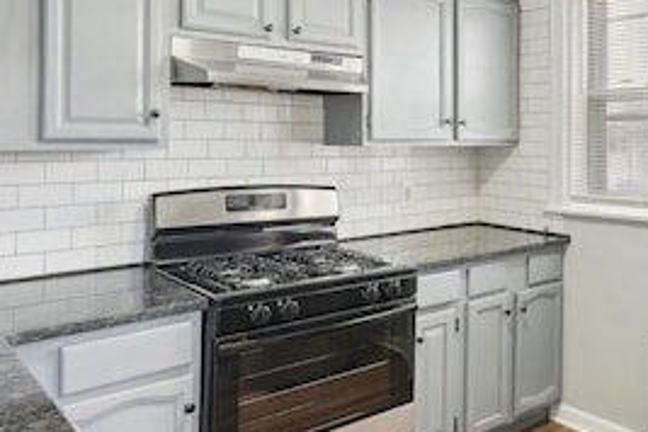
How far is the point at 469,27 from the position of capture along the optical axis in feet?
10.6

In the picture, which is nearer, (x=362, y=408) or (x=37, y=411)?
(x=37, y=411)

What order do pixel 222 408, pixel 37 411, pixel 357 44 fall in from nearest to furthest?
1. pixel 37 411
2. pixel 222 408
3. pixel 357 44

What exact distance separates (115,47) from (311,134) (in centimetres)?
101

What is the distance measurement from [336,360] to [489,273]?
89 centimetres

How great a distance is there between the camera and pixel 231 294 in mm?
2242

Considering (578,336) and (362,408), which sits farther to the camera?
(578,336)

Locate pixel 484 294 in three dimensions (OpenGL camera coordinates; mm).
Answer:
(745, -359, -2972)

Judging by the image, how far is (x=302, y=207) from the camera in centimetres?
306

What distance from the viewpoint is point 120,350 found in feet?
7.04

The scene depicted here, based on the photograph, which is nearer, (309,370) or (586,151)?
(309,370)

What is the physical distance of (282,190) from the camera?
3.01m

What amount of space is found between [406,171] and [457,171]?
0.37 metres

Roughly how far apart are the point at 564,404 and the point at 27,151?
264 cm

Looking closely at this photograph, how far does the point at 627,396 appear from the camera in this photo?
118 inches

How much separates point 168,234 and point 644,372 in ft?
7.10

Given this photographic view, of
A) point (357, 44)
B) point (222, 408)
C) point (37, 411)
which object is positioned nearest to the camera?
point (37, 411)

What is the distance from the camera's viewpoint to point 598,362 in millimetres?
3128

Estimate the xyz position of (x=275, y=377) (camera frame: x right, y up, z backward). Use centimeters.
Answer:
(-13, -53, -237)

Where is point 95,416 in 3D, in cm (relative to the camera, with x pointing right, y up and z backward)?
(-60, -55, -214)

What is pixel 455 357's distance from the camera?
2.91m

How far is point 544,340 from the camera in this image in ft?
10.6

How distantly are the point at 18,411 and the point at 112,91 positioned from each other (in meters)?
1.24
